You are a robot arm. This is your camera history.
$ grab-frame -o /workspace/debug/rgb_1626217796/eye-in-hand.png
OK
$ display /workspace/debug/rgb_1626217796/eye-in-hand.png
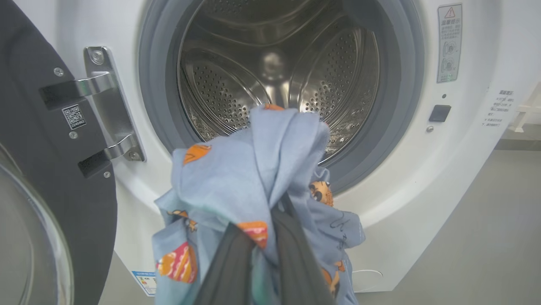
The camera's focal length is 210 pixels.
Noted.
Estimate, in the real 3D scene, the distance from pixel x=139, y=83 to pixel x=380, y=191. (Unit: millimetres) 365 mm
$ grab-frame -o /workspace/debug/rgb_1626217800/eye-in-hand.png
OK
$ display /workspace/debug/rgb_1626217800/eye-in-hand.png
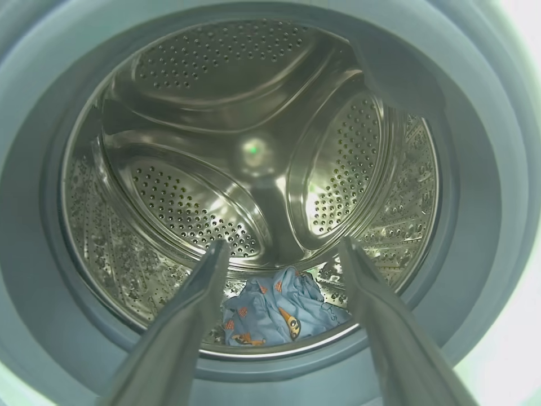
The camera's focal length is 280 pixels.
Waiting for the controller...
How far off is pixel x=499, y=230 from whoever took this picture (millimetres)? 154 mm
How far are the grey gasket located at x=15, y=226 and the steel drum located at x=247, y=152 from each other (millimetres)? 341 mm
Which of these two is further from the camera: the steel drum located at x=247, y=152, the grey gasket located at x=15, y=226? the steel drum
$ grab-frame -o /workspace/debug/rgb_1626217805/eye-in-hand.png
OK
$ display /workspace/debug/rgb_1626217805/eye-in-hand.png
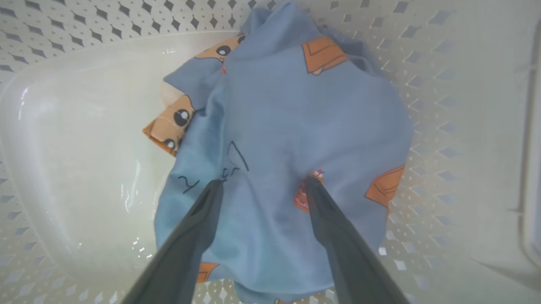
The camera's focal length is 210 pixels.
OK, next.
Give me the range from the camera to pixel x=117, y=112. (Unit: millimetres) 156 mm
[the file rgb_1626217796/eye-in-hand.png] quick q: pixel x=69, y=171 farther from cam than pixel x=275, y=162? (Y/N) Y
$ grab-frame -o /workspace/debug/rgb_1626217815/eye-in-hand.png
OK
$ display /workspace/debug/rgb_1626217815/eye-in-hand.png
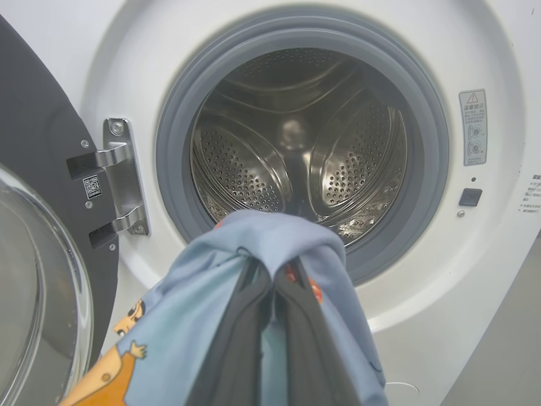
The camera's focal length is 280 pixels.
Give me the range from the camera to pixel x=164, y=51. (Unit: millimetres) 258 mm
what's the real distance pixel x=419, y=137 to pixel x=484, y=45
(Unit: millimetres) 101 mm
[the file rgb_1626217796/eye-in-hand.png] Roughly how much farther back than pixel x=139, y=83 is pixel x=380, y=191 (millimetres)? 100 mm
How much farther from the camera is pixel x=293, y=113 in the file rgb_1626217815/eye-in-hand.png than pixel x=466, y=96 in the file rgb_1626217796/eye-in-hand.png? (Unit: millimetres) 353 mm
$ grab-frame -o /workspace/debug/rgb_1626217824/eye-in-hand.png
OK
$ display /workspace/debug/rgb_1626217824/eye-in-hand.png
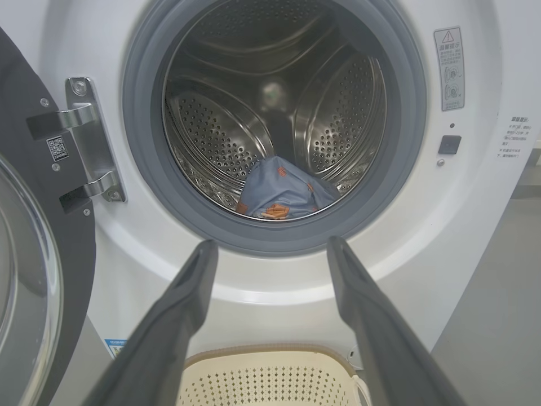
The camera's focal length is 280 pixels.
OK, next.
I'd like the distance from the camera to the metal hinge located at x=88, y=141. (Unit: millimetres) 295 mm
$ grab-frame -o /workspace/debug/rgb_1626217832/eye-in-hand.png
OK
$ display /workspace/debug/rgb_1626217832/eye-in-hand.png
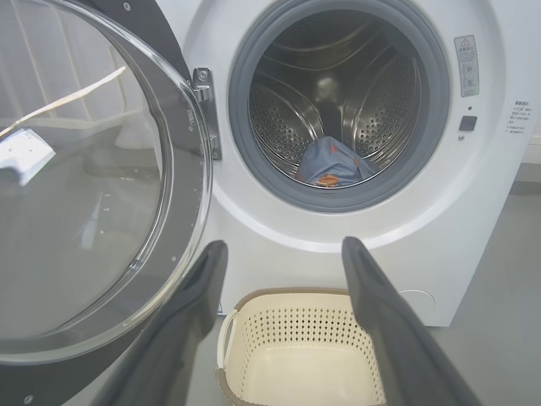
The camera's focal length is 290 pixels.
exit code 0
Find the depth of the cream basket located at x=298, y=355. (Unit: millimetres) 598 mm
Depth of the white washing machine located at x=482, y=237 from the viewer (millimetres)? 487 mm
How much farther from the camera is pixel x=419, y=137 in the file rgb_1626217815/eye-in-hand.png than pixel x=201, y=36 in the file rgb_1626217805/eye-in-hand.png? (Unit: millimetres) 155 mm
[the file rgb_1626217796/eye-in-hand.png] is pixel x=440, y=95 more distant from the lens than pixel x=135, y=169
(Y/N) N
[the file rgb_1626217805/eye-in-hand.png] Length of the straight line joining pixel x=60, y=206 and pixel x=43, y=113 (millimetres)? 73 mm
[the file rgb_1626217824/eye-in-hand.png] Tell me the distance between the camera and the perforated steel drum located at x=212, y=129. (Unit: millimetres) 659 mm
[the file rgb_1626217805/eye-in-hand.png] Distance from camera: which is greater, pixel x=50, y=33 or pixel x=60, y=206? pixel x=60, y=206
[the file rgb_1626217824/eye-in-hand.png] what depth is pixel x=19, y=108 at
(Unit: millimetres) 215 mm
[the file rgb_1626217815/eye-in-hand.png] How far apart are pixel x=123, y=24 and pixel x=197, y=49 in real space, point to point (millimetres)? 68 mm
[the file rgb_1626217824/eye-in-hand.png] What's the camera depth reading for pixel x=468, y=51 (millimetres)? 262 mm
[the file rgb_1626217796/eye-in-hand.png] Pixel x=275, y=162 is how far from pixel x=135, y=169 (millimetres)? 286 mm
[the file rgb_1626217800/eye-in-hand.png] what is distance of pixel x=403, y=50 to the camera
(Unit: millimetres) 114 mm
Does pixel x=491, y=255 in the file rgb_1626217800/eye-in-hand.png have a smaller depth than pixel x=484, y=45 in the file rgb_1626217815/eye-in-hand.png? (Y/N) Y
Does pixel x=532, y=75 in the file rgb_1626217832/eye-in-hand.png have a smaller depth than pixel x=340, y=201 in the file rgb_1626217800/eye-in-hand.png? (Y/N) Y
